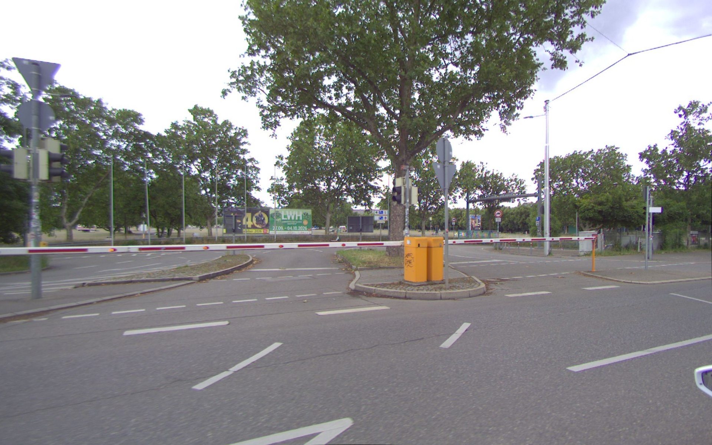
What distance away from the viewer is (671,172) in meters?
28.2

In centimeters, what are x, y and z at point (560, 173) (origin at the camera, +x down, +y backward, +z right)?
(-770, -5667, 3132)

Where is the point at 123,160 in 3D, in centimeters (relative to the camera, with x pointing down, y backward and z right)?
(-606, -3527, -2270)

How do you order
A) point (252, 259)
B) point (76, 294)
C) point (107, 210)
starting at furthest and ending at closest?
point (107, 210), point (252, 259), point (76, 294)

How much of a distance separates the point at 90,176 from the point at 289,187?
19.1 meters

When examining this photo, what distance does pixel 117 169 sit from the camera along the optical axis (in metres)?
39.0

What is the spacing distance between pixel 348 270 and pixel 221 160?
1315 inches

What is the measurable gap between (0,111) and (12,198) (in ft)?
10.8

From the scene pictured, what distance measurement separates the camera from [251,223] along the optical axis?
41340 mm

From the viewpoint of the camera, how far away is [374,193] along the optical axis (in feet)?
159

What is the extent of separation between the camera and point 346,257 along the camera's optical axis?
1634cm

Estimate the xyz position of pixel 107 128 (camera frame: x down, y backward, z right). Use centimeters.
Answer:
(-869, -3415, -2346)

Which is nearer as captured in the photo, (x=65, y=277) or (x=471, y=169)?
(x=65, y=277)

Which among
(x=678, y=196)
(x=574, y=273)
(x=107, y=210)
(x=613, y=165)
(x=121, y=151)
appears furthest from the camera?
(x=613, y=165)

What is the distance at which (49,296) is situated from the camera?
7329 millimetres

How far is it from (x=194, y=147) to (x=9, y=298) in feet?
107

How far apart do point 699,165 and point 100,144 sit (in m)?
50.3

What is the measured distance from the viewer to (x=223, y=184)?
4008cm

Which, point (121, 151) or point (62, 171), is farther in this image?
point (121, 151)

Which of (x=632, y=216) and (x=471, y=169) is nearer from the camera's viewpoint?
(x=632, y=216)

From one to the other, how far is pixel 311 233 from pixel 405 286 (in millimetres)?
35810

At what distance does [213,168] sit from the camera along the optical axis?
38555mm

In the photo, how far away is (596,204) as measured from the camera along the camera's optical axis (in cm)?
2453
